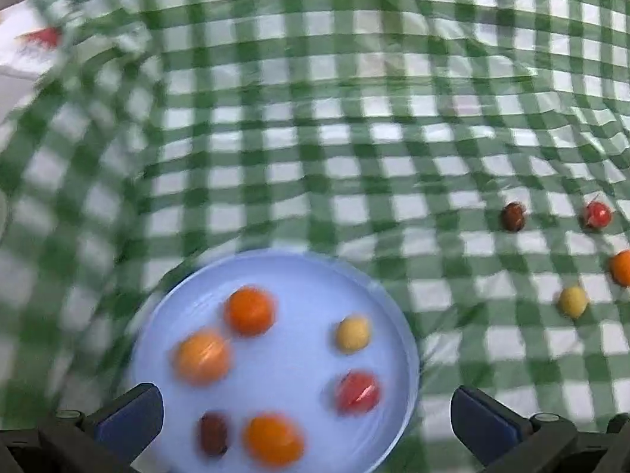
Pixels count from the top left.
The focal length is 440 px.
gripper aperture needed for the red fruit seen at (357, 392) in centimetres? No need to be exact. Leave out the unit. 3
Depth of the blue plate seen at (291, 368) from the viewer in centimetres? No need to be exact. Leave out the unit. 32
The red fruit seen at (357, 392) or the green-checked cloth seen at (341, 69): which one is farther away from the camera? green-checked cloth
